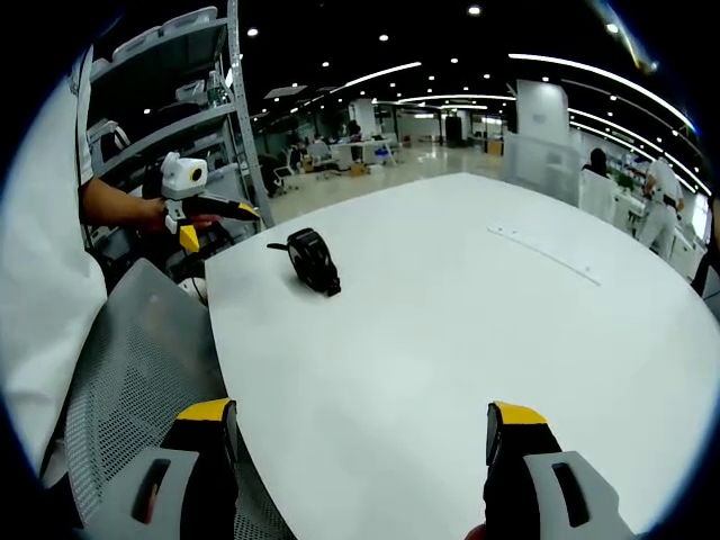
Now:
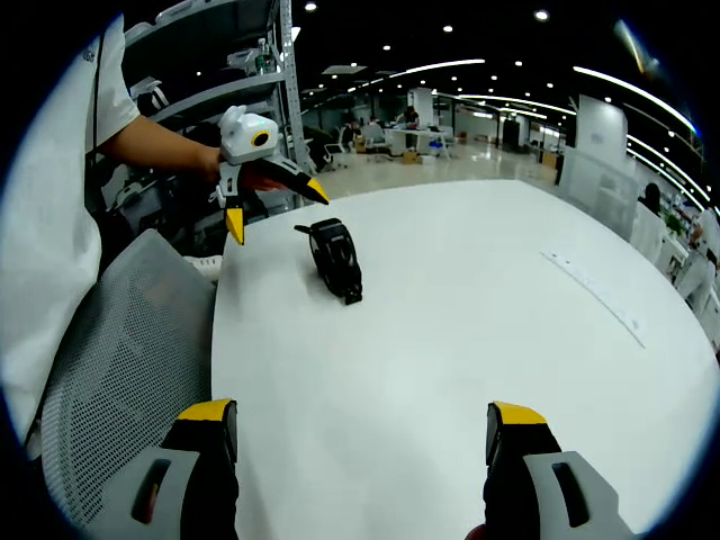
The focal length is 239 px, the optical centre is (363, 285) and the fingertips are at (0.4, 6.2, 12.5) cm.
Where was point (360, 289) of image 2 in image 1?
[338, 282]
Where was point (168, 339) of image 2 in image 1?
[174, 352]
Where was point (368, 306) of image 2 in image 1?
[347, 296]
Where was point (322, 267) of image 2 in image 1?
[302, 271]
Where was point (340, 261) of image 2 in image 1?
[318, 261]
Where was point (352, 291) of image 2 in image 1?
[332, 285]
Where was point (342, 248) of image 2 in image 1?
[319, 249]
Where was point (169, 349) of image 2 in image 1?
[176, 360]
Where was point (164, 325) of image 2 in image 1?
[169, 341]
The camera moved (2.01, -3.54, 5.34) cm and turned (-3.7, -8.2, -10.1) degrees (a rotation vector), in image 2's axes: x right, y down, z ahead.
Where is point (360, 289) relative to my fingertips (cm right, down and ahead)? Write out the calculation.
Match in image 1: (338, 282)
Lens distortion: small
Without the rotation = (338, 282) rotated by (3.7, 8.2, 10.1) degrees = (374, 265)
Disparity in y = 265 - 289 = -24 px
Pixels from centre = 265 - 285 = -20 px
Depth = (focal length * move down - pixels from centre * move ahead) / disparity = (239 * (-3.54) - (-20) * 5.34) / (-24) = (-846.06 - (-106.8)) / (-24) = -739.26 / (-24) = 30.8 cm
Right of the camera = (x - centre x) * depth / focal length = (360 - 363) * 30.8 / 239 = -0.4 cm
Down from the camera = (y - centre y) * depth / focal length = (289 - 285) * 30.8 / 239 = 0.5 cm
Offset = (right, down, depth) - fingertips = (-0.4, 0.5, 30.8) - (0.4, 6.2, 12.5) = (-0.8, -5.7, 18.3) cm
Between the fingers? no
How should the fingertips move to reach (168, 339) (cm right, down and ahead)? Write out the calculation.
Match in image 1: (174, 352)
Lens distortion: too large to triangulate
Depth ≈ 21.5 cm
Right of the camera ≈ -23.9 cm
Down from the camera ≈ 6.6 cm
Offset = (right, down, depth) - fingertips = (-23.9, 6.6, 21.5) - (0.4, 6.2, 12.5) = (-24.3, 0.4, 9.0) cm
Between the fingers? no
